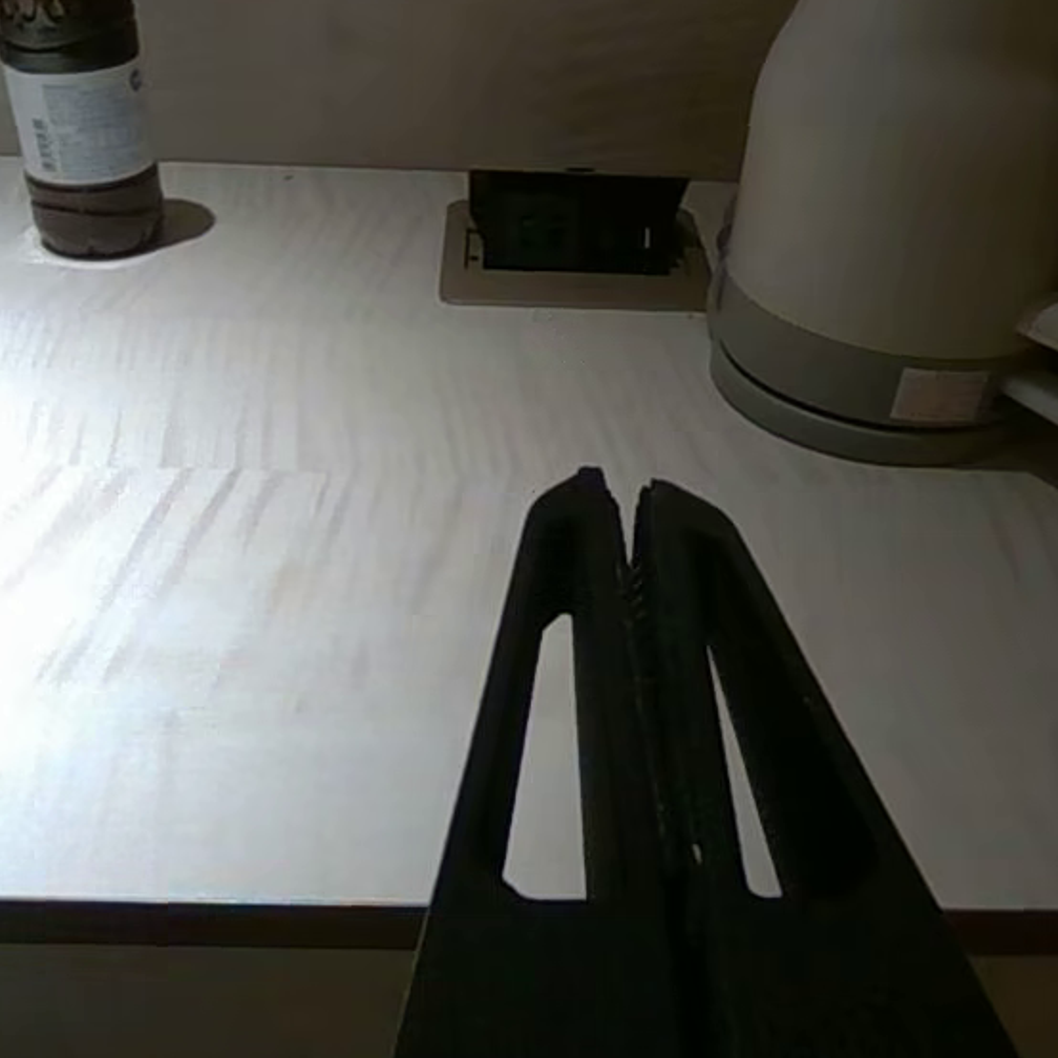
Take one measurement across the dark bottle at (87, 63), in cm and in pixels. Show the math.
Actual size ~ 6.1 cm
Endpoints: (6, 80), (139, 53)
Size in pixels = sqrt((139 - 6)**2 + (80 - 53)**2) = 136 px
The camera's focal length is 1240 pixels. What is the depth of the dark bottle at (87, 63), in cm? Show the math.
Distance = focal length * actual size / size in pixels = 1240 * 6.1 / 136 = 55.6 cm
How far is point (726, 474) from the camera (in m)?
0.49
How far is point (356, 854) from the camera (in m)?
0.34
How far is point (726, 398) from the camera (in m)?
0.54
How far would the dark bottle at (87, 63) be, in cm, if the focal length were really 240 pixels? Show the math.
Distance = focal length * actual size / size in pixels = 240 * 6.1 / 136 = 10.8 cm
